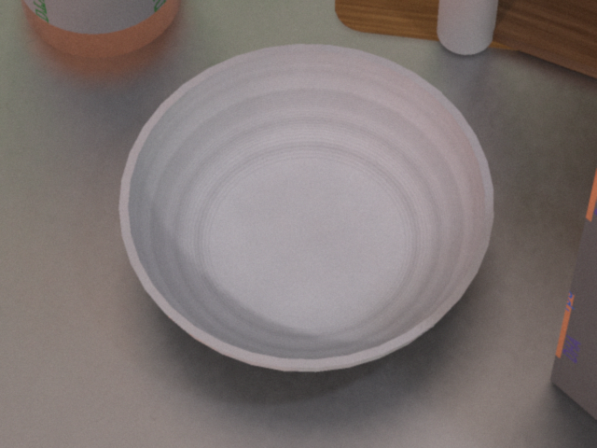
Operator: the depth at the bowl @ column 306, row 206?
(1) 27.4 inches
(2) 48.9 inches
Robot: 1
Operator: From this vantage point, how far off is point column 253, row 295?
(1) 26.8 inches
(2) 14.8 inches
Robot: 1
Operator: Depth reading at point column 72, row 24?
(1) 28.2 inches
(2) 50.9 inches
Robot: 1
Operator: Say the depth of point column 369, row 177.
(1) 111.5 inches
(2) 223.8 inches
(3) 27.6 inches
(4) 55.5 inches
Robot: 3
